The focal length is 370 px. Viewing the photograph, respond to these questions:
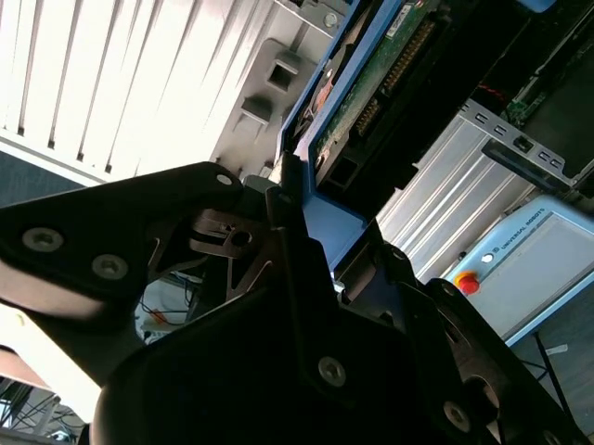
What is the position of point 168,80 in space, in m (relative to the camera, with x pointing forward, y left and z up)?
(0.459, 0.160, 0.176)

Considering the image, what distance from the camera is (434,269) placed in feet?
2.04

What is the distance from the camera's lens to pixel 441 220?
0.57 metres

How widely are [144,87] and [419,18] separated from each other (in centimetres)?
43.5

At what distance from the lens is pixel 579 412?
1878 millimetres

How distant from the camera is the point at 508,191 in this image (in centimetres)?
54.2

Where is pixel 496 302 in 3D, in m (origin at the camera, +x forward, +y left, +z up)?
(0.626, -0.344, -0.141)

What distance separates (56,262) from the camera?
6.5 centimetres

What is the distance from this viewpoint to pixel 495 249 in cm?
54.8

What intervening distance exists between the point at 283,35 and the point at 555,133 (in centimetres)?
33.1

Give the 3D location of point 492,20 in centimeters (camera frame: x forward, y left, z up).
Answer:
(10.3, -5.6, 5.7)

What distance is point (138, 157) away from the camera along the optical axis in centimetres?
51.5

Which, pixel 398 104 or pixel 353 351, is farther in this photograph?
pixel 398 104

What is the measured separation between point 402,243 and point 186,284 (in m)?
1.09

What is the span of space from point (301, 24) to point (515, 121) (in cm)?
29.9

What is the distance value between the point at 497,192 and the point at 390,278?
51.2cm

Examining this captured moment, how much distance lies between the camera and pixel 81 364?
6.2 cm

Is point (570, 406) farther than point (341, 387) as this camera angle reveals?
Yes

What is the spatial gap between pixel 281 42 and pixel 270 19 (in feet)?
0.09

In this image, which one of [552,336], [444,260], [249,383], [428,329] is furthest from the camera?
[552,336]

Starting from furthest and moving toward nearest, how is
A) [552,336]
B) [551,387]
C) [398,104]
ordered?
[552,336] > [551,387] > [398,104]

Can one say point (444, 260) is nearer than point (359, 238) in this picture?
No

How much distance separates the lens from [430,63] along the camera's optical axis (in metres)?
0.11
